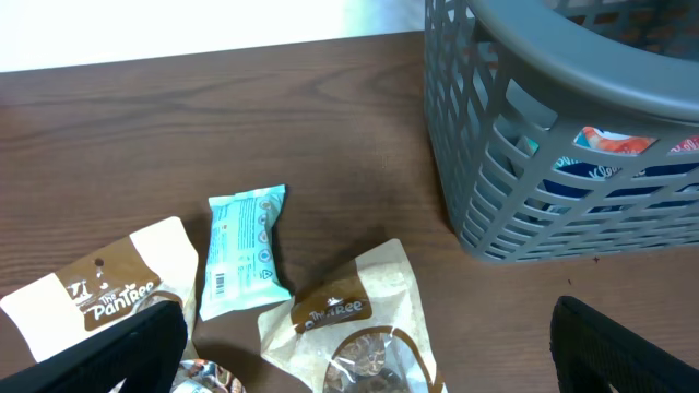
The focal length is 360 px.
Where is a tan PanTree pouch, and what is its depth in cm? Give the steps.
Pixel: (345, 338)
Opposite edges: (264, 359), (423, 314)
Apparent span = sqrt((423 - 264)^2 + (359 - 314)^2) = 165 px
True span: about 14.1 cm
Depth = focal length * true span / apparent span = 360 * 14.1 / 165 = 30.8 cm
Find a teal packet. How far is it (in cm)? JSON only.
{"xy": [244, 287], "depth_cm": 32.6}
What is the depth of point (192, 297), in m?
0.325
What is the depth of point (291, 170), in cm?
42.3
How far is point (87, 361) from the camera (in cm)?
6.3
